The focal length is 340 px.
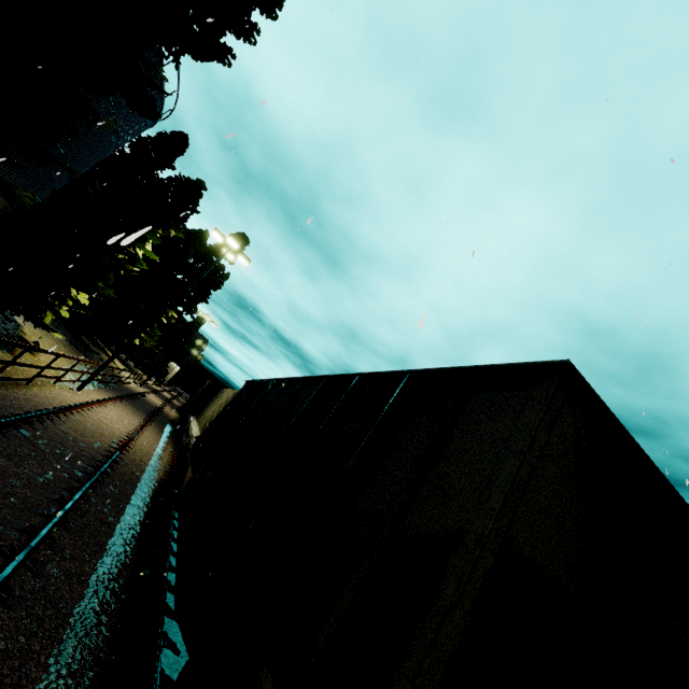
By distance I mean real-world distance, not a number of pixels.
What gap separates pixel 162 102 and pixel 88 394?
1599 cm

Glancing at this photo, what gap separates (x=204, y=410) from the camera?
70.0 ft

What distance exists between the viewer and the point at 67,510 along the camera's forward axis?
5973mm

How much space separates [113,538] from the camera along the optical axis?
21.7 ft

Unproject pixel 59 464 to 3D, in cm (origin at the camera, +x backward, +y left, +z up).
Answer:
(-754, 623, -263)

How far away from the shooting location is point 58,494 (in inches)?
252

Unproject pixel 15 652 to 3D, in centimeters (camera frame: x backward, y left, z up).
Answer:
(-340, 324, -304)

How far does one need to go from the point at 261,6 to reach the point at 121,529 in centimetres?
1481

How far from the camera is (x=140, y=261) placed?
14.7 meters

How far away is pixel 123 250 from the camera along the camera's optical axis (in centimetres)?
1505

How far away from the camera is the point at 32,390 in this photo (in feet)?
37.4

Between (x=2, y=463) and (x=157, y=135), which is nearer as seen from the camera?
(x=2, y=463)

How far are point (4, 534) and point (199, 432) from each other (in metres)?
10.6

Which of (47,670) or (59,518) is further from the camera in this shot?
(59,518)

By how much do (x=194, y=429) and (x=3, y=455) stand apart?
10.5 m

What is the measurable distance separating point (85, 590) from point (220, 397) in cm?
1493

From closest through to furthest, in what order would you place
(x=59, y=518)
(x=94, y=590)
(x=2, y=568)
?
1. (x=2, y=568)
2. (x=94, y=590)
3. (x=59, y=518)

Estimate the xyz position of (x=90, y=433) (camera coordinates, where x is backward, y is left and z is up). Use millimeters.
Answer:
(-10984, 8084, -2832)

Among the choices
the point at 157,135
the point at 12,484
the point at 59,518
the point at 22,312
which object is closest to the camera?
the point at 59,518

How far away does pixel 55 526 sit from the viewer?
17.7ft

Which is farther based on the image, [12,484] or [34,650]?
[12,484]

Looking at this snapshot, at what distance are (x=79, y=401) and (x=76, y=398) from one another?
0.29 metres

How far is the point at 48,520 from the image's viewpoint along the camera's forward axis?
17.7 ft
